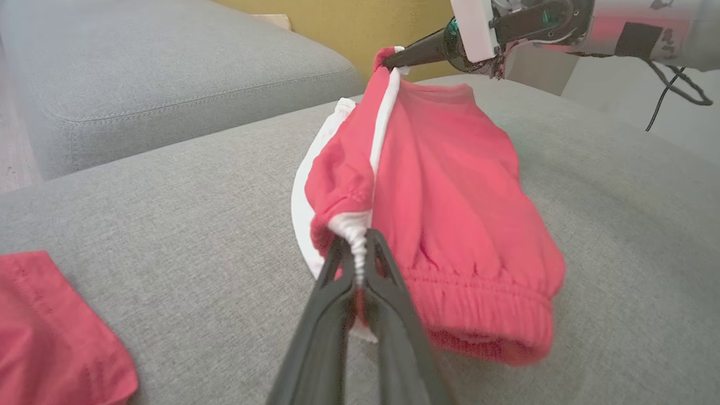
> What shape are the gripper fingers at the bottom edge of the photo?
Long and narrow, tapering toward the tips
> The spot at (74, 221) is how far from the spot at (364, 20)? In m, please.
0.657 meters
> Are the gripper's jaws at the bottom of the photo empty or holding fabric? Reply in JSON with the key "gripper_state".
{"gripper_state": "holding fabric"}
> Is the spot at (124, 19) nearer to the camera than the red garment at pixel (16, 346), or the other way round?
the red garment at pixel (16, 346)
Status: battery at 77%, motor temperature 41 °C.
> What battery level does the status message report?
77%
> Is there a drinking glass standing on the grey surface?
No, there is no drinking glass on the grey surface.
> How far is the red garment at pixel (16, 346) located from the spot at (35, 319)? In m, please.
0.022 meters
